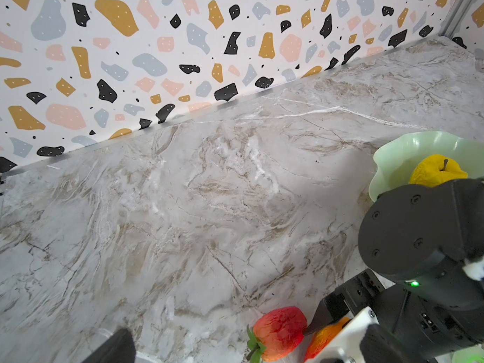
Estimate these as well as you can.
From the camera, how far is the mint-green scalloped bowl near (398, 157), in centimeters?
Somewhere near 38.9 cm.
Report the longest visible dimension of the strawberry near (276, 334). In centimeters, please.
Roughly 7.7 cm at its longest.
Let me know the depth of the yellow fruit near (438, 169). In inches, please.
13.7 in or so.
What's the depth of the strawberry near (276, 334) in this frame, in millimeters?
271 mm or so.
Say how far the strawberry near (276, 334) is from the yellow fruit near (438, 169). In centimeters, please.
The distance is about 32.2 cm.
